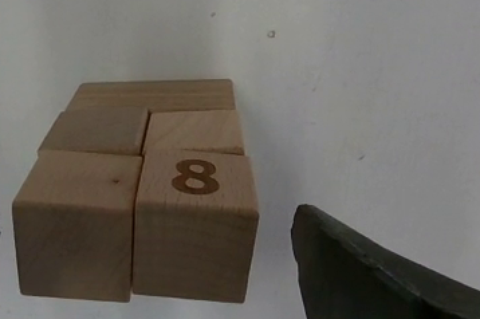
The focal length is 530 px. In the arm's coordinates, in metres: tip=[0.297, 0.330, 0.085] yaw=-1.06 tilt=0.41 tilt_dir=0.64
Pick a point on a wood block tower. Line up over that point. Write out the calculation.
Wood block tower: pixel (138, 201)
Going straight down, the gripper lands at: (143, 214)
Error right in the image ≈ 0.001 m
Error up in the image ≈ 0.014 m
Image right, in the arm's axes = (cos(yaw), sin(yaw)) = (cos(-1.06), sin(-1.06)) = (0.489, -0.872)
Image up, in the arm's axes = (-sin(yaw), cos(yaw)) = (0.872, 0.489)
Move = error right × image right + error up × image up = 0.001 × (0.489, -0.872) + 0.014 × (0.872, 0.489) = (0.013, 0.006) m
New position = tip + move = (0.297, 0.330) + (0.013, 0.006) = (0.310, 0.336) m
Length of the move = √(0.013² + 0.006²) = 0.014 m
Lined up before moving (within 0.02 m)? 0.014 < 0.02, so yes
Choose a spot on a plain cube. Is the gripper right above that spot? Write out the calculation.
Plain cube: pixel (183, 130)
Going straight down, the gripper lands at: (143, 214)
Error right in the image ≈ 0.010 m
Error up in the image ≈ 0.014 m
Image right, in the arm's axes = (cos(yaw), sin(yaw)) = (cos(-1.06), sin(-1.06)) = (0.489, -0.872)
Image up, in the arm's axes = (-sin(yaw), cos(yaw)) = (0.872, 0.489)
Move = error right × image right + error up × image up = 0.010 × (0.489, -0.872) + 0.014 × (0.872, 0.489) = (0.017, -0.002) m
New position = tip + move = (0.297, 0.330) + (0.017, -0.002) = (0.314, 0.328) m
Length of the move = √(0.017² + (-0.002)²) = 0.017 m
Lined up (within 0.02 m)? 0.017 < 0.02, so yes
